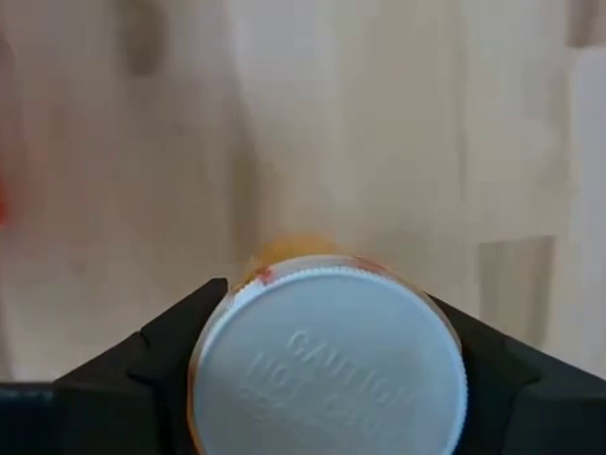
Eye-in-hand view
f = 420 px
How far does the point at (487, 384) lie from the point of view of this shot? 6.8cm
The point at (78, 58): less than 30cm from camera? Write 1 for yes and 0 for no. 1
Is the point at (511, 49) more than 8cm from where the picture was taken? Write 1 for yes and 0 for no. 1
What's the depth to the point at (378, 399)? 7.0cm
